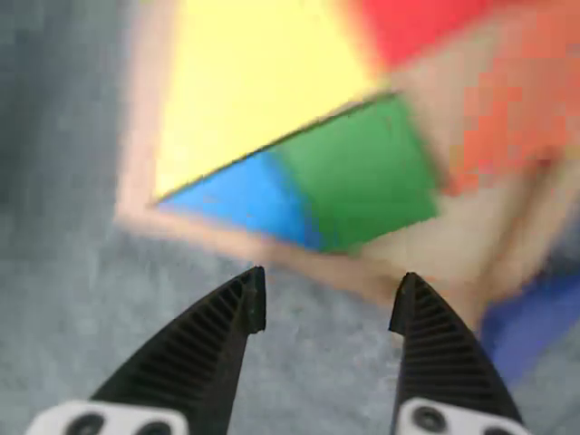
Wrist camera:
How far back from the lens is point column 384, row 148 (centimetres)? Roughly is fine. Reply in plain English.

Approximately 11 centimetres.

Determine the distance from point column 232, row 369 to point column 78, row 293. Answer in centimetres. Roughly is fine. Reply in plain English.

Straight line: 7 centimetres.

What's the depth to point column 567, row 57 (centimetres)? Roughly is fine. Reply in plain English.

Around 10 centimetres.

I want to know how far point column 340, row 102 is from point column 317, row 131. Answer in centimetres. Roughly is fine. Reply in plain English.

1 centimetre or so.

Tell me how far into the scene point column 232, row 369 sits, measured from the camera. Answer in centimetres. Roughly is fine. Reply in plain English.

That's 10 centimetres.

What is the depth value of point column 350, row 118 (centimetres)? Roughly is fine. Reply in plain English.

11 centimetres.

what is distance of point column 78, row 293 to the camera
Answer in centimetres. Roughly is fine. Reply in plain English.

I'd estimate 14 centimetres.

